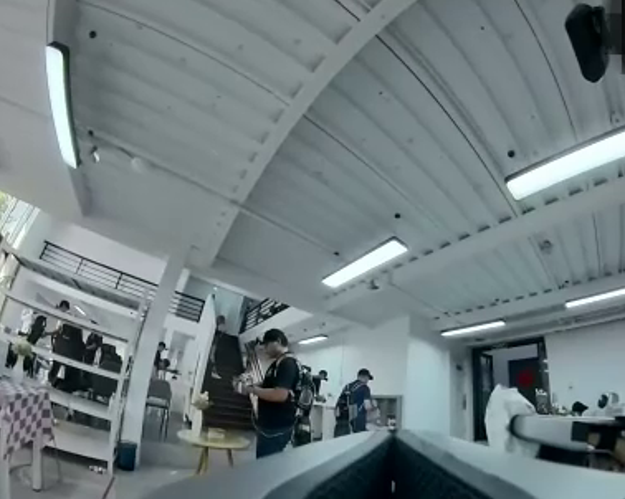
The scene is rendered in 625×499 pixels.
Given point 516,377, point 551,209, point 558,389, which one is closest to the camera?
point 551,209

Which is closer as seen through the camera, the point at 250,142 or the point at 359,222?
the point at 250,142

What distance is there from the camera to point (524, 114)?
4.097 ft

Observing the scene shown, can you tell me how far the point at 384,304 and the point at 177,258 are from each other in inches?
126.58

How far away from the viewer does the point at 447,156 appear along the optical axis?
5.668 ft

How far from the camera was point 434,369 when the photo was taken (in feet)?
12.324

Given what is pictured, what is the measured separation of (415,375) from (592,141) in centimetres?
391.0

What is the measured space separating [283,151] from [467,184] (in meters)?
1.535

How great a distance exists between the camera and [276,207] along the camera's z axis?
2680 millimetres

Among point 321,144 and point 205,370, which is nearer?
point 321,144

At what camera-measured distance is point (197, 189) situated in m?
2.442

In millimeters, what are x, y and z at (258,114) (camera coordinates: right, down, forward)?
(-424, -988, 1865)

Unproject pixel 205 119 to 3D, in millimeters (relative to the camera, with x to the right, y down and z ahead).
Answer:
(-859, -1018, 1965)

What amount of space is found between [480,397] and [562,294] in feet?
8.963

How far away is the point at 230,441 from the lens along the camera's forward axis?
1619mm

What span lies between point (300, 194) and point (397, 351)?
119.10 inches

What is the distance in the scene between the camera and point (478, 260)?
8.515 feet

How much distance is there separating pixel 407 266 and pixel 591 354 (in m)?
4.185

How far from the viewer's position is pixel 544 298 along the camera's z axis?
268.0 centimetres

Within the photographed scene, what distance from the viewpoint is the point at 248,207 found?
2.713 m

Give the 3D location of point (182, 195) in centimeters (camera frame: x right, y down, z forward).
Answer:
(-140.1, -60.3, 276.5)

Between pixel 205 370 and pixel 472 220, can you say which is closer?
pixel 472 220

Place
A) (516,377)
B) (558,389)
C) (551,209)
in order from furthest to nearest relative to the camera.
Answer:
(516,377), (558,389), (551,209)
